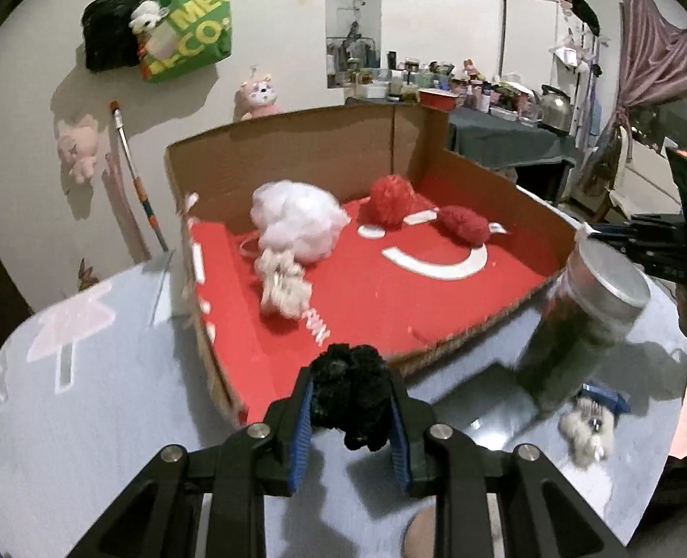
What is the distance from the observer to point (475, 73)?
1.317 metres

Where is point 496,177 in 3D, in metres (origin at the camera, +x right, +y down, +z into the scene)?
(0.191, -0.131, 0.322)

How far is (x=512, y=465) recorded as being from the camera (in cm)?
5.9

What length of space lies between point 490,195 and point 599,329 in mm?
270

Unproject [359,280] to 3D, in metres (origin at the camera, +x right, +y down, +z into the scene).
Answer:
(0.016, 0.001, 0.282)

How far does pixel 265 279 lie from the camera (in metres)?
0.255

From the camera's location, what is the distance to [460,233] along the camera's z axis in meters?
0.324

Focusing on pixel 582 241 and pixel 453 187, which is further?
pixel 453 187

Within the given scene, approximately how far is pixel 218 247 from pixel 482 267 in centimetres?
28.3

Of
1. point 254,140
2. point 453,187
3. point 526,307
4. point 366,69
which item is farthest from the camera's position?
point 366,69

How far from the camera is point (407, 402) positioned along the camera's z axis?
91 millimetres

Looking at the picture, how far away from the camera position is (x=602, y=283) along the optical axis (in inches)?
4.13

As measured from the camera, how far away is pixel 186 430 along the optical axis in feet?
0.560

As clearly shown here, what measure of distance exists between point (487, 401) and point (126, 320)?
32.5 centimetres

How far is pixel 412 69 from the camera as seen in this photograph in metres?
1.025

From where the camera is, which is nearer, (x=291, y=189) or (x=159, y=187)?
(x=291, y=189)

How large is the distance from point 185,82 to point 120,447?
121.9 centimetres

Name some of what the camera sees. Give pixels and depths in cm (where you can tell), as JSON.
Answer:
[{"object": "black fluffy ball", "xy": [353, 396], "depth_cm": 9.8}, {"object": "white mesh puff", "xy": [295, 220]}, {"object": "small plush keychain", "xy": [589, 425]}, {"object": "open cardboard box", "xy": [300, 155], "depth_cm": 33.0}, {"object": "red yarn ball", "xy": [464, 225], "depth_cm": 32.1}, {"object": "cluttered side table", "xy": [502, 131], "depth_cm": 89.2}]
